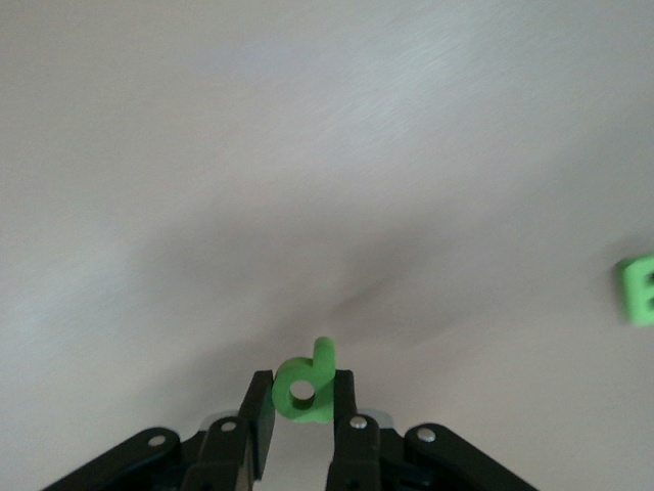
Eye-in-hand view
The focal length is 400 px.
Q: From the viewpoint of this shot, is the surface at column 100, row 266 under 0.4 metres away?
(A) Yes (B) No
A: A
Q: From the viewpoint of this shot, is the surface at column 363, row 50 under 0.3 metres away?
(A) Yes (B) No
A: A
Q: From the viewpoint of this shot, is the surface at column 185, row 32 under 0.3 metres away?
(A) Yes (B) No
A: A
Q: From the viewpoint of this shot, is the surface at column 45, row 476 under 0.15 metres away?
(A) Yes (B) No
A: B
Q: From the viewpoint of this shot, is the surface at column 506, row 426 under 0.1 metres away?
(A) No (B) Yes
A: A
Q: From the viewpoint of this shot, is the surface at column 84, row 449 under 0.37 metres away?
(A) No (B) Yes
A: B
